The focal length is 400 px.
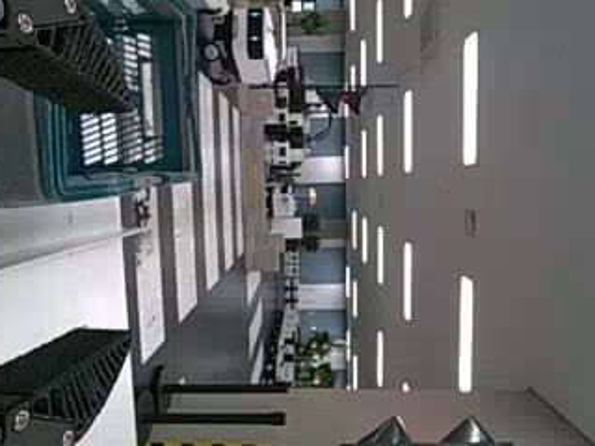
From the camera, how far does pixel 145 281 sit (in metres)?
2.54

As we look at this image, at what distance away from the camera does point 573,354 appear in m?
2.57

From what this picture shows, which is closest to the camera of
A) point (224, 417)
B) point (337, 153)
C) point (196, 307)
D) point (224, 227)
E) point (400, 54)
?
point (224, 417)

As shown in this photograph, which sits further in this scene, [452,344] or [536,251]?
[452,344]

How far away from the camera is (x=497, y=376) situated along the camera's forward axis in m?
3.58

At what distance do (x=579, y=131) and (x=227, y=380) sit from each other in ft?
14.67

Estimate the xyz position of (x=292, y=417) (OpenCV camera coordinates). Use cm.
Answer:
(-3.4, 132.5, 274.3)

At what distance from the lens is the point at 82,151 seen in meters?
0.49

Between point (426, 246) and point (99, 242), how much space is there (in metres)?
5.46

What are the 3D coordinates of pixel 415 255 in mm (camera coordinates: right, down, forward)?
(1766, 490, 6149)

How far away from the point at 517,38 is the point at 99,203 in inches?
140.21

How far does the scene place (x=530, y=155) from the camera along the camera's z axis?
3.02 metres

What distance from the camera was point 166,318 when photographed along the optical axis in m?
2.92

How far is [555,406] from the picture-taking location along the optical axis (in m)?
2.78

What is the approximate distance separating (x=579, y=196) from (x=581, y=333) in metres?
0.84

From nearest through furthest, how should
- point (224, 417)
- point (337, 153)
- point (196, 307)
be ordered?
1. point (224, 417)
2. point (196, 307)
3. point (337, 153)

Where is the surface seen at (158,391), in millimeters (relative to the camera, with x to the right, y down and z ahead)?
(-927, 1128, 2650)

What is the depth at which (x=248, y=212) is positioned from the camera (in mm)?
6833

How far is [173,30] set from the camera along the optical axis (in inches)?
18.33

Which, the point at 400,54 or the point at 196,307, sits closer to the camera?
the point at 196,307

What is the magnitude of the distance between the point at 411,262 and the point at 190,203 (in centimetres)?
399.7

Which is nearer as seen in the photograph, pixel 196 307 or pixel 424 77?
pixel 196 307

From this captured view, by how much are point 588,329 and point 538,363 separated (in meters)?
0.64
